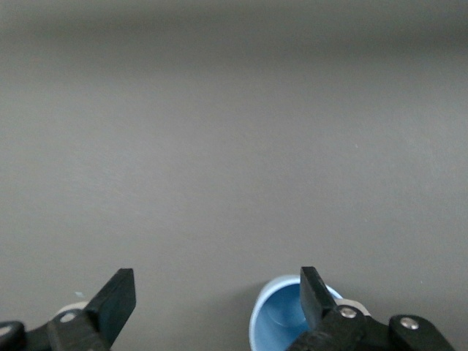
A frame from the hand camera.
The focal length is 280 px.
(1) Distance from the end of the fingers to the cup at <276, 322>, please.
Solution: around 16.2cm
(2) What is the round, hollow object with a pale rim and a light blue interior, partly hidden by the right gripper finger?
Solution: A blue cup.
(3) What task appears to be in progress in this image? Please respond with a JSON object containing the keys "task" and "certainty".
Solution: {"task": "The gripper appears to be open close to an object on a plain grey surface, possibly to grasp or release it.", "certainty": "low, since a single image does not show the direction of motion"}
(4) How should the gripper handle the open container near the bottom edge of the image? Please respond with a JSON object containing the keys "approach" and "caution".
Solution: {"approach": "Align the fingers on either side of the wall or rim and close them gently.", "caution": "Avoid squeezing hard or pushing against the side, as it may deform, slide or tip over."}
